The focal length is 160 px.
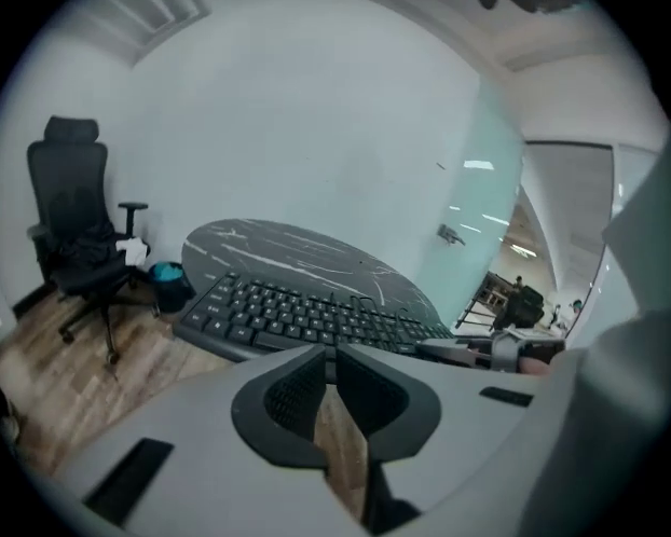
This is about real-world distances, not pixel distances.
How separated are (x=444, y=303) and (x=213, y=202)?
179.7 centimetres

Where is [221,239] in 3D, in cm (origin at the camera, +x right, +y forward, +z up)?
(-29.2, 36.5, 7.3)

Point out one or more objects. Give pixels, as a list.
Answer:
- keyboard (291, 312)

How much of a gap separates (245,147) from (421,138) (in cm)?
99.4

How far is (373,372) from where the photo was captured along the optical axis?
0.245 feet

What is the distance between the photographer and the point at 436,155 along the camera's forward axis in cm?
80.8

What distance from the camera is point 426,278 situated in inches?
43.42

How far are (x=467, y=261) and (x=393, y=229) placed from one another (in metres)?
0.755

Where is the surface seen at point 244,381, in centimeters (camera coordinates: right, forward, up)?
(-4.1, 6.0, -5.1)

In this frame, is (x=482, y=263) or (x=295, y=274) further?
(x=482, y=263)

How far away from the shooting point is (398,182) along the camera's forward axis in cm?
85.1

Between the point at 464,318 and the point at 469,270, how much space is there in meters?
1.213

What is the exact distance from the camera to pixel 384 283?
20.79 inches

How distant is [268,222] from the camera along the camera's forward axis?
698mm

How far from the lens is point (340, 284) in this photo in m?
0.398

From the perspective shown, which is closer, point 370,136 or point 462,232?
point 370,136

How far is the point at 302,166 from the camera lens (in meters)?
0.747

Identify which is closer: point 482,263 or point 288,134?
point 288,134
